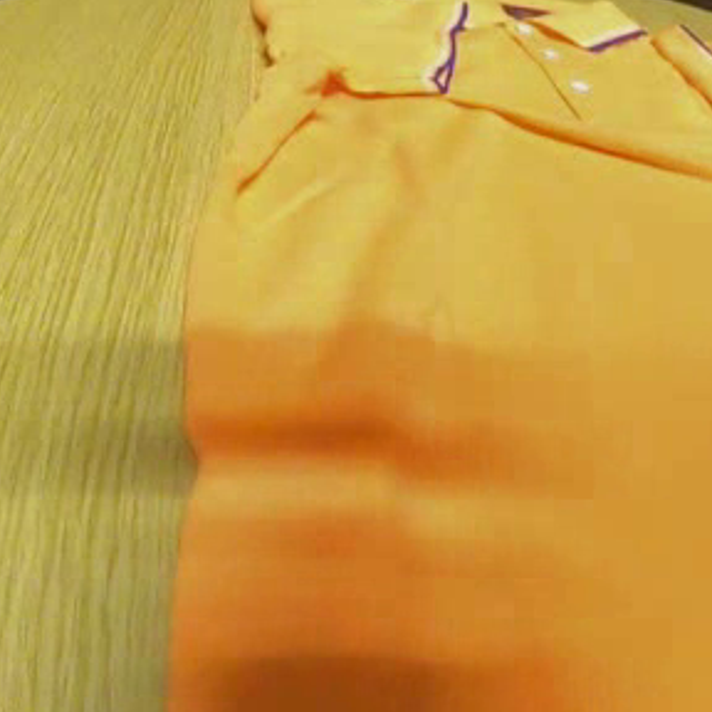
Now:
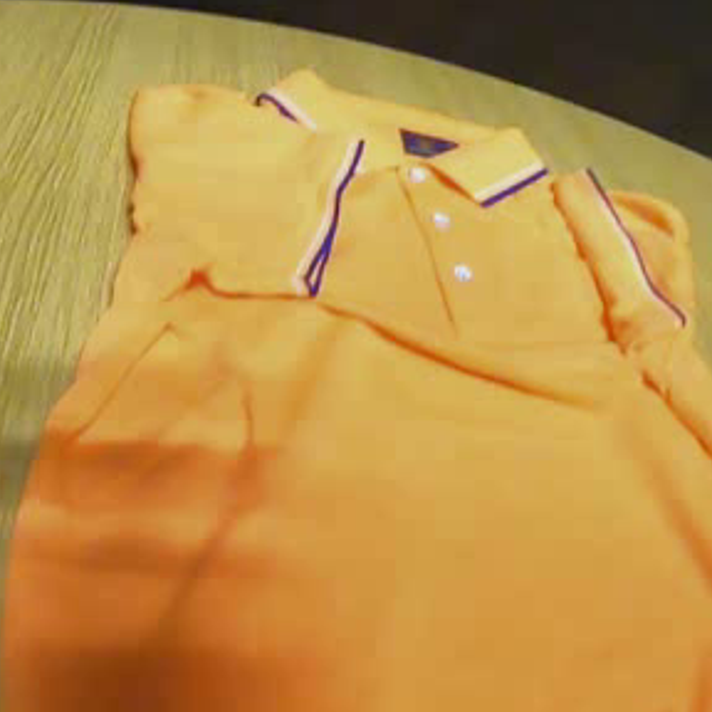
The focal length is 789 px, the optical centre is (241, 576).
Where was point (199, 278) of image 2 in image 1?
[334, 79]
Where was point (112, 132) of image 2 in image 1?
[236, 12]
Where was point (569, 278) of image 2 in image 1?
[683, 98]
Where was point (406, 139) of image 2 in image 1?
[507, 9]
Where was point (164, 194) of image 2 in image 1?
[292, 37]
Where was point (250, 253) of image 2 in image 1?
[380, 65]
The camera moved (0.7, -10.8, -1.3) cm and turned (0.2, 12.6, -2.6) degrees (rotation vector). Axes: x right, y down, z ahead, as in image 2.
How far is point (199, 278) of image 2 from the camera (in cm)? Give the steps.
Same point in image 1: (334, 79)
Lens distortion: too large to triangulate
Estimated depth ~ 32.0 cm
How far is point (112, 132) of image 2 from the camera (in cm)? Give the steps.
Same point in image 1: (236, 12)
Lens distortion: too large to triangulate
Estimated depth ~ 37.6 cm
